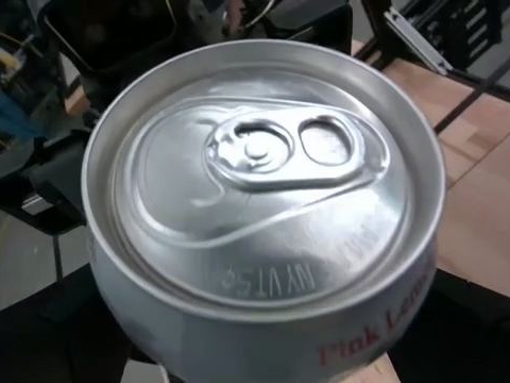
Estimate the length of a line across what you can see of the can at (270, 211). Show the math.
Real span ≈ 6.7 cm
Edges: (85, 211), (441, 211)
Span in the image = 441 − 85 = 356 px
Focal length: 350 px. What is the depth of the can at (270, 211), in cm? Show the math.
Distance = focal length × real span ÷ span in the image = 350 × 6.7 ÷ 356 = 6.6 cm
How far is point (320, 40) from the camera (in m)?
0.16
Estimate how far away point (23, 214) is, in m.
0.18
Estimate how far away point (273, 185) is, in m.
0.07
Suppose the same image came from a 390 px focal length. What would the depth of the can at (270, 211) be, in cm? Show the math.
Distance = focal length × real span ÷ span in the image = 390 × 6.7 ÷ 356 = 7.3 cm
